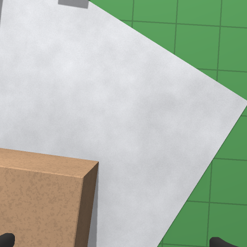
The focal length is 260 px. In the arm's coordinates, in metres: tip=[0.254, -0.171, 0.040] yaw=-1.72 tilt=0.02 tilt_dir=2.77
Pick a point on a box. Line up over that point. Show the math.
Box: at (29, 197)
Where the gripper would land: (121, 189)
Offset right in the image ~ -0.061 m
Offset up in the image ~ 0.013 m, after correcting for the viewing angle (in raw pixels, the point is below the landing spot)
Image right, in the arm's axes = (cos(yaw), sin(yaw)) = (cos(-1.72), sin(-1.72)) = (-0.149, -0.989)
Image up, in the arm's axes = (-sin(yaw), cos(yaw)) = (0.989, -0.149)
Move = offset right * image right + offset up * image up = -0.061 * (-0.149, -0.989) + 0.013 * (0.989, -0.149) = (0.022, 0.058) m
Target = tip + move = (0.254, -0.171) + (0.022, 0.058) = (0.276, -0.113) m
Distance to move = sqrt(0.022**2 + 0.058**2) = 0.062 m
Lined up before moving (within 0.02 m)? 0.062 >= 0.02, so no
